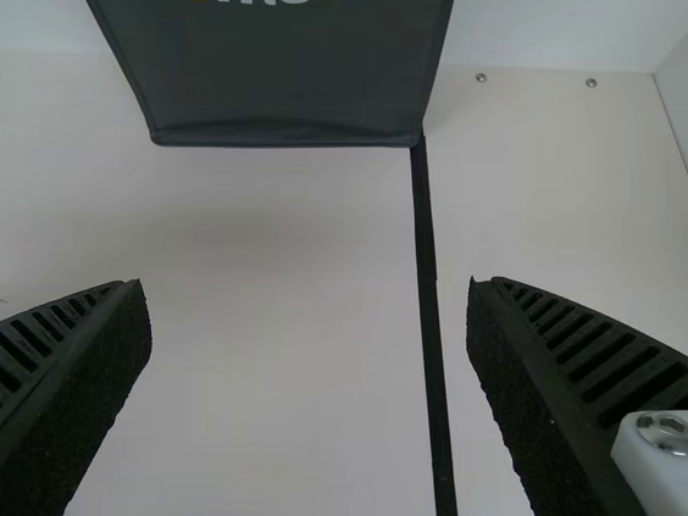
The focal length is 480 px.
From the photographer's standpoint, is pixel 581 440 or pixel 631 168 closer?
pixel 581 440

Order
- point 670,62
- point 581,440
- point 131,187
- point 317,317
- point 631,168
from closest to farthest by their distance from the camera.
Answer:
point 581,440 → point 317,317 → point 131,187 → point 631,168 → point 670,62

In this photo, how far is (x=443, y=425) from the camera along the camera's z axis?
41.3cm

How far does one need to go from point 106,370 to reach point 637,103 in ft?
2.22

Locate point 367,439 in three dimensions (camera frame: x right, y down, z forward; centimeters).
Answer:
(2.0, 15.4, 40.5)

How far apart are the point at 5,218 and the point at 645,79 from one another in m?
0.76

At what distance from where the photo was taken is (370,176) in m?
0.52

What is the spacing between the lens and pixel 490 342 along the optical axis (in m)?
0.10

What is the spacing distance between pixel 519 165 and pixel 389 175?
0.486 ft

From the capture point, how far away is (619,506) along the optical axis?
0.06 meters

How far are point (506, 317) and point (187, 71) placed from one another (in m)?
0.42

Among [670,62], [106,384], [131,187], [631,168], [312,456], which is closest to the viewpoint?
[106,384]

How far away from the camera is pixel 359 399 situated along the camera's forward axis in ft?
1.38

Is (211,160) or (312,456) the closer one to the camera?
(312,456)

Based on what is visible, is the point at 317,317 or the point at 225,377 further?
the point at 317,317

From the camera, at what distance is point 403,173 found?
52.5 centimetres

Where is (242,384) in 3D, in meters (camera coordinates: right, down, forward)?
(-0.090, 0.111, 0.419)

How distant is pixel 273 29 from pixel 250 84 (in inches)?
2.78

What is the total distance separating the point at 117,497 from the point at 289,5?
0.41 m

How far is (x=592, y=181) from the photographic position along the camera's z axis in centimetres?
53.4

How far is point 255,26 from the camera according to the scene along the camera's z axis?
1.268ft

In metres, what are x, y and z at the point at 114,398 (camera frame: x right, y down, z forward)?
(-0.047, 0.029, 0.098)

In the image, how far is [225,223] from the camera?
48.7cm
